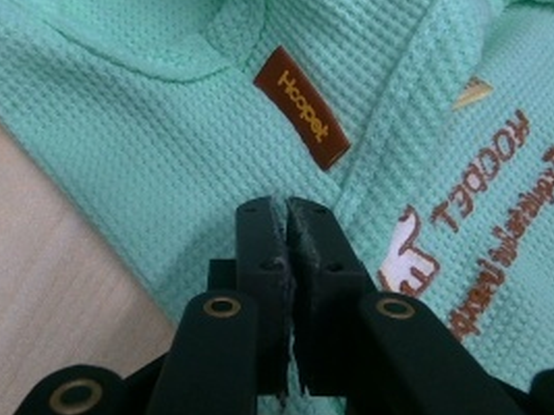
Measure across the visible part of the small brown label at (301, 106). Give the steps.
Physical span ≈ 2.7 cm
Edges: (267, 62), (339, 156)
Span in the image = √((339 - 267)² + (156 - 62)²) = 118 px
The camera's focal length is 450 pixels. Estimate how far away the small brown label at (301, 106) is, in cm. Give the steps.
Distance = focal length × physical span / span in the image = 450 × 2.7 / 118 = 10.3 cm
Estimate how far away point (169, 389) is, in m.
0.053
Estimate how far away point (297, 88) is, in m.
0.110
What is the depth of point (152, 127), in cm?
10.0
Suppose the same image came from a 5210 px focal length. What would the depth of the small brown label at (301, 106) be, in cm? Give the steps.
Distance = focal length × physical span / span in the image = 5210 × 2.7 / 118 = 119.2 cm
